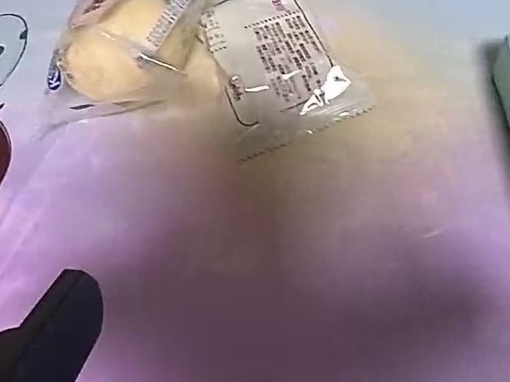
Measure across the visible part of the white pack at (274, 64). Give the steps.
True size: about 4.9 cm
Opposite edges: (224, 90), (324, 40)
Size in the image = sqrt((324 - 224)^2 + (90 - 40)^2) = 112 px
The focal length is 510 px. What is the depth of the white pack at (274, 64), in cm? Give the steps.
Distance = focal length * true size / size in the image = 510 * 4.9 / 112 = 22.3 cm
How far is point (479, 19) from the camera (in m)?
0.26
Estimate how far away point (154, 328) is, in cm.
17.4
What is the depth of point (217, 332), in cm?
17.5
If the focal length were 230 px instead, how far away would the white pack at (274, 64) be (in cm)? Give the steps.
Distance = focal length * true size / size in the image = 230 * 4.9 / 112 = 10.1 cm
